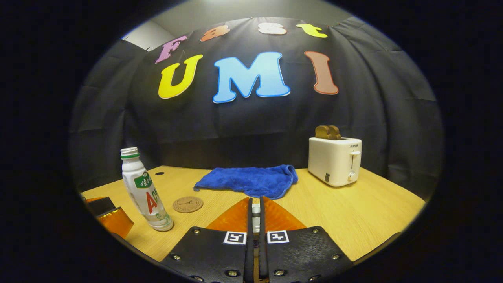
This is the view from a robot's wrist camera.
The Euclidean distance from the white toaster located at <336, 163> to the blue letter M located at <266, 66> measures 59.0 cm.
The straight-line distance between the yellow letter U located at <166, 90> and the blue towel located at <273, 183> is 81.6 cm.
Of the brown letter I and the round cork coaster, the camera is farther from the brown letter I.
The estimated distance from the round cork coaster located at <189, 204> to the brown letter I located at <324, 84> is 80.7 cm.
